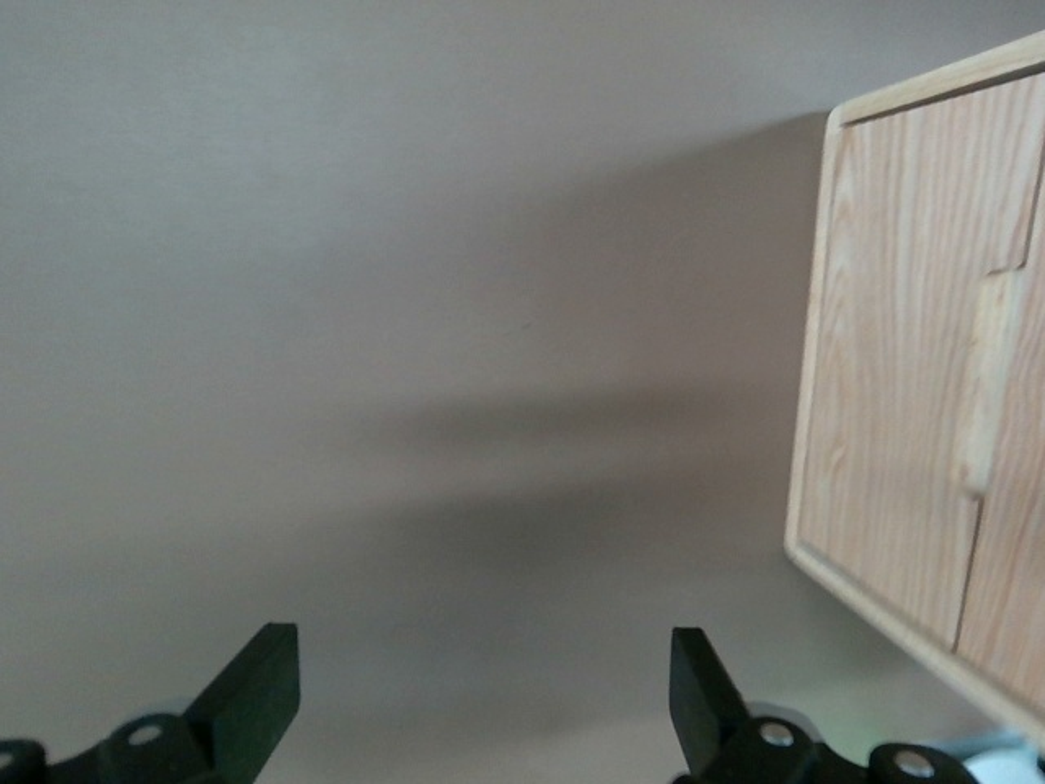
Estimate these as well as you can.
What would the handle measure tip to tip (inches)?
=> Roughly 4.6 in
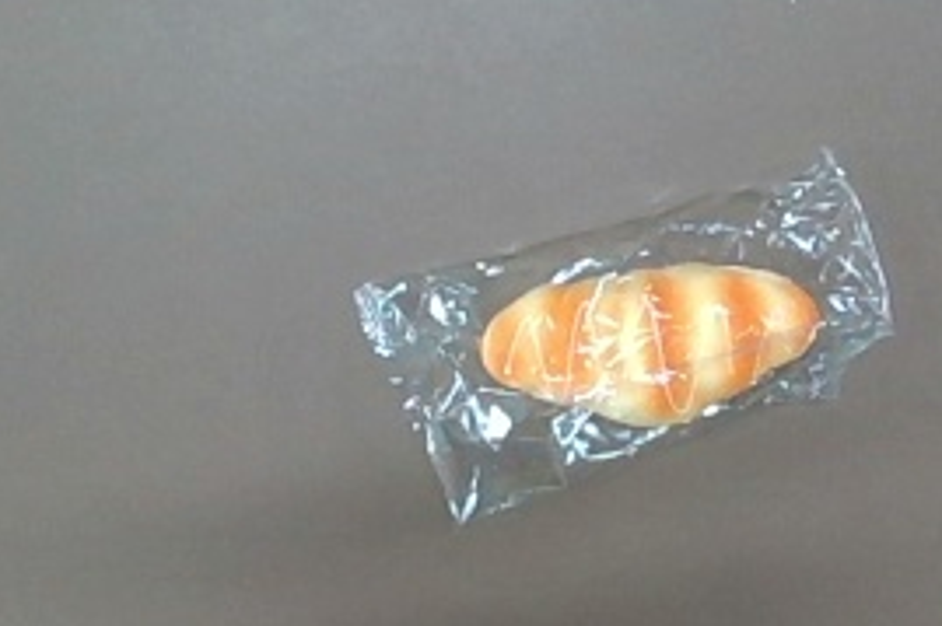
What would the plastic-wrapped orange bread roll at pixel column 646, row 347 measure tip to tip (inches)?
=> Roughly 5.4 in
